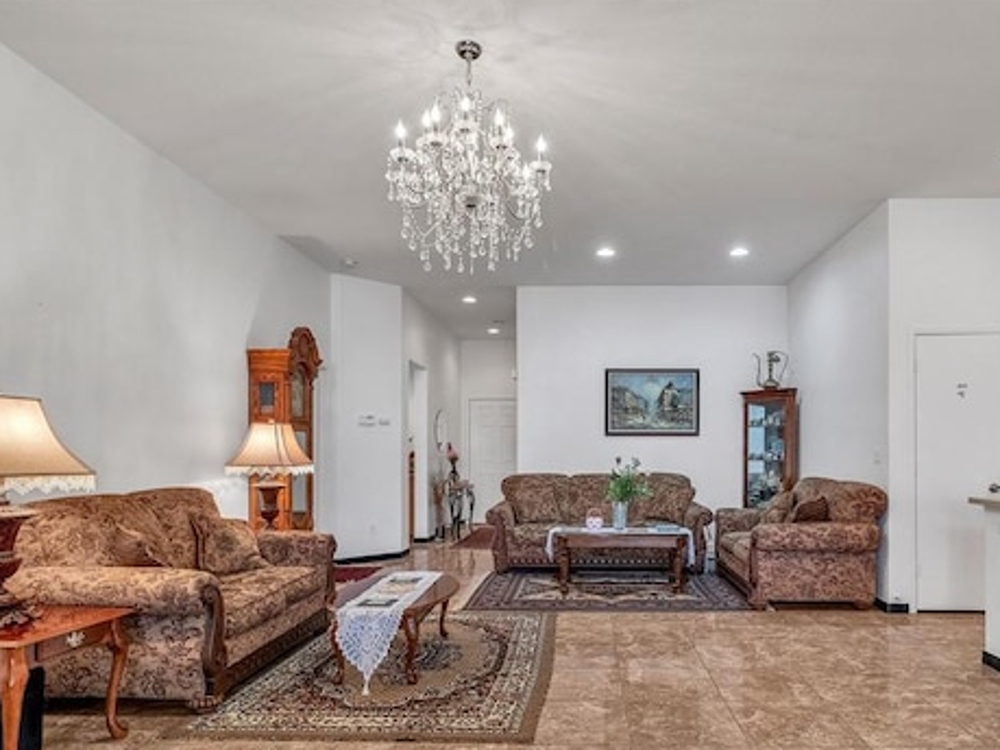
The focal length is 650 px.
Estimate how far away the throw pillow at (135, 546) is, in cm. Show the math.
Edge pixels: (112, 555), (161, 555)
Actual size ≈ 23.2 cm
Size in pixels = 161 − 112 = 49 px
Distance = focal length × actual size / size in pixels = 650 × 23.2 / 49 = 307.8 cm
